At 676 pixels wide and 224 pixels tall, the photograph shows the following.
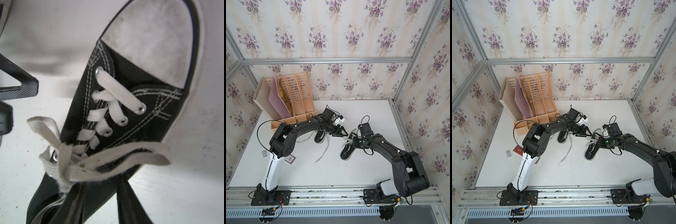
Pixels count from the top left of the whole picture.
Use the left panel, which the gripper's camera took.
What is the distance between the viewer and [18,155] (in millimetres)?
174

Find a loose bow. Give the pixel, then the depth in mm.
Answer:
(65, 166), 77 mm

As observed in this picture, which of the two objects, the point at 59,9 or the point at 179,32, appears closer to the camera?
the point at 179,32

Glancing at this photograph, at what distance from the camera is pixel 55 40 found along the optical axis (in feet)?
0.46

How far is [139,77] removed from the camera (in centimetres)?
8.8

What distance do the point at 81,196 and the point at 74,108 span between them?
2.32 inches

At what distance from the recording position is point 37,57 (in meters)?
0.15

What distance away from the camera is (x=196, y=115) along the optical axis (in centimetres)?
11.7

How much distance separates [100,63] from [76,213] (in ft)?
0.29

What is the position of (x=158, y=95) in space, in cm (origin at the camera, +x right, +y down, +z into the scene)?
(3.0, -1.0, 8.8)

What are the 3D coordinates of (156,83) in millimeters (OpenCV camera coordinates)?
(29, -18, 87)

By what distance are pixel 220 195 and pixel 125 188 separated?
0.310ft

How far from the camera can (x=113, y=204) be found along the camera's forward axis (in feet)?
0.47

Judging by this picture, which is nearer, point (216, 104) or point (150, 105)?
point (150, 105)

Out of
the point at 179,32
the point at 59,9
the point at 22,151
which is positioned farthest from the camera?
the point at 22,151

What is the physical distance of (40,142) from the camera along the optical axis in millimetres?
162

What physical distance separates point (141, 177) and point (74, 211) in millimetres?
85

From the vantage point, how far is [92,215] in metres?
0.15
